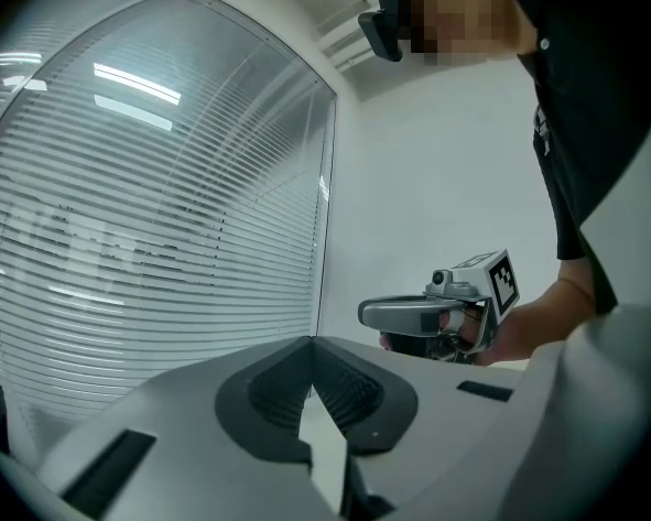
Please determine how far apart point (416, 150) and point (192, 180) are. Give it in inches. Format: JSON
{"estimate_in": 37.6}
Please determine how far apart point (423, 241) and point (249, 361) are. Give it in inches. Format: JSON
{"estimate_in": 28.5}
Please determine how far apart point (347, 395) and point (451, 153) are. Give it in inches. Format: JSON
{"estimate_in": 38.2}
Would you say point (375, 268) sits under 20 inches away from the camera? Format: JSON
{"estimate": false}
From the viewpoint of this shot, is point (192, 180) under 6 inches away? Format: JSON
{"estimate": false}
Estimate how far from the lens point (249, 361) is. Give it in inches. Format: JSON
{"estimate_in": 2.8}
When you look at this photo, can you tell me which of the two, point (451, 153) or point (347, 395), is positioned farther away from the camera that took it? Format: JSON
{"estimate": "point (451, 153)"}
